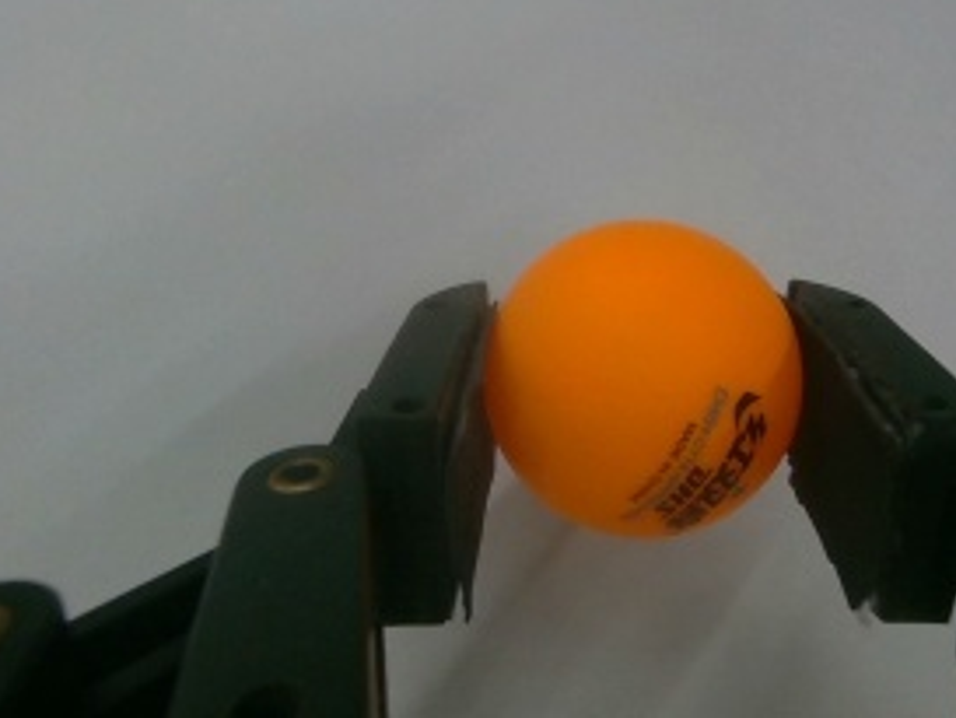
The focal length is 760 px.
Please tell me the depth of the orange ball at (642, 355) as seen from the camera. (Unit: inches) Approximately 2.7 inches
Is the orange ball at (642, 355)'s width under 2.8 inches? Yes
